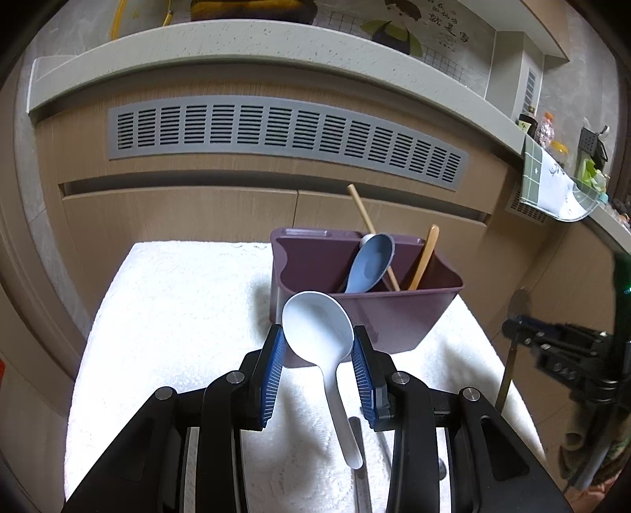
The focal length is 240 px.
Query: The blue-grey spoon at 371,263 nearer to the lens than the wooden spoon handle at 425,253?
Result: yes
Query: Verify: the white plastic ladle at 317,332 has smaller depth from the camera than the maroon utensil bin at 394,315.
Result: yes
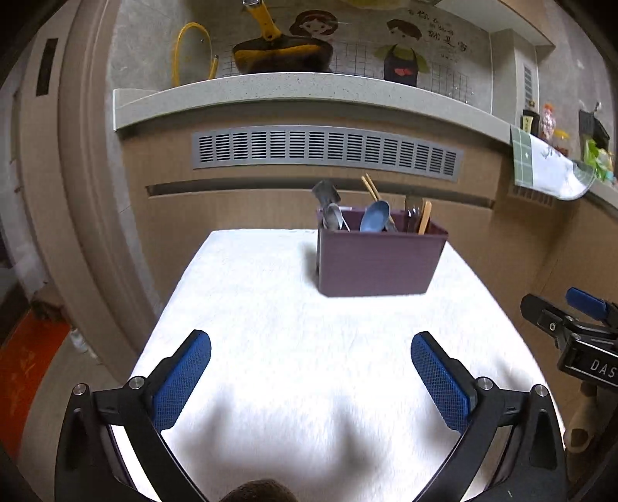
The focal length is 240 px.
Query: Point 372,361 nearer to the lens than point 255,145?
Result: yes
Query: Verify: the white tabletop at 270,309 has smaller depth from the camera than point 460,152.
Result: yes
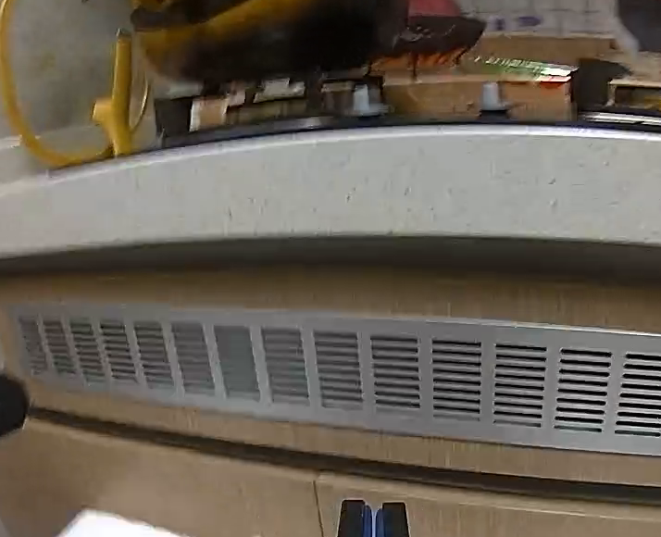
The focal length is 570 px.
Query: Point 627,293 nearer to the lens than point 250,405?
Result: yes
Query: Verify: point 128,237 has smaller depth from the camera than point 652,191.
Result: no
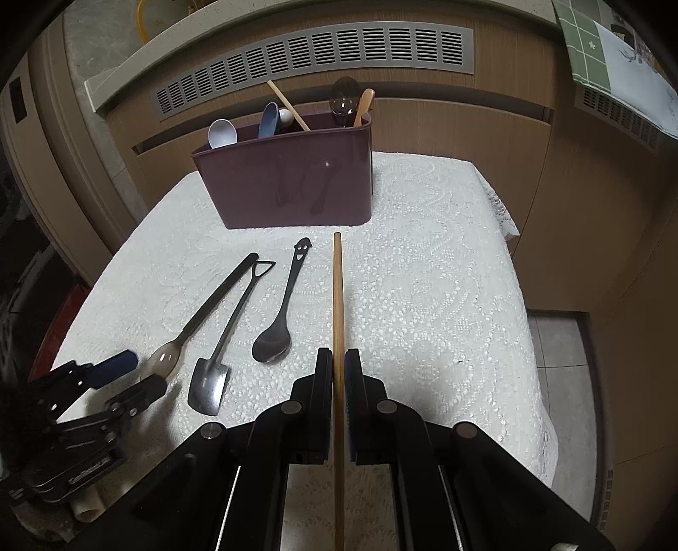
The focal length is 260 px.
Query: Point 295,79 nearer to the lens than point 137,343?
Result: no
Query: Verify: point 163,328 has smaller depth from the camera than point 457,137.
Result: yes
